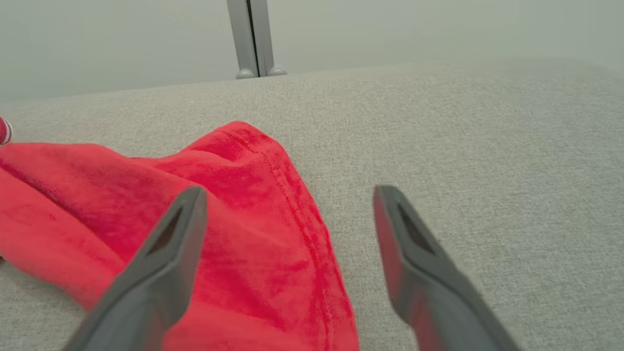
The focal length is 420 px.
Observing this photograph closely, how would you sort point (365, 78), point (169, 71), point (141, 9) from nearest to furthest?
point (365, 78) → point (141, 9) → point (169, 71)

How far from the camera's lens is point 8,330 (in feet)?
0.76

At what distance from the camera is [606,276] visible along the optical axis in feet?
0.82

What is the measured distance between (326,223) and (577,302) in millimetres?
147

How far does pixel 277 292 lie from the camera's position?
23.4 centimetres

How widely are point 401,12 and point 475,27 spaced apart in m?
0.15

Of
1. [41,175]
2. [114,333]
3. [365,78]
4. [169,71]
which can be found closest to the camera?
[114,333]

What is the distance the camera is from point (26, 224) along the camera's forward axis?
249 millimetres

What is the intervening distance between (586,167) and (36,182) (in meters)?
0.40

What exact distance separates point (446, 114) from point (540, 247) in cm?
16.5

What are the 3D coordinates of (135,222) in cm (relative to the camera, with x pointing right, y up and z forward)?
(-11.6, -3.1, 26.6)

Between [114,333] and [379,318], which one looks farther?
[379,318]

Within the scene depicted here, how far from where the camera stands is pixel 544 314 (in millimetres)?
234

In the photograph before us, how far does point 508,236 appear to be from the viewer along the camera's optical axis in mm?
276

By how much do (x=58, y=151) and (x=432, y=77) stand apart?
1.235ft

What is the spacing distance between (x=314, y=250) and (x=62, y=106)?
39.5cm

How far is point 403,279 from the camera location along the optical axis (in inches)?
3.38

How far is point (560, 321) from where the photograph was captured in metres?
0.23

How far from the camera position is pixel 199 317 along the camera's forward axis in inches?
8.25

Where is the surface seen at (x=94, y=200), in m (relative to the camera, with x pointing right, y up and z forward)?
(-0.146, -0.017, 0.270)

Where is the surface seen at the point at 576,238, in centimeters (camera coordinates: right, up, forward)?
(16.3, -3.9, 27.3)

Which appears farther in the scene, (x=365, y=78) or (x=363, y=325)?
(x=365, y=78)
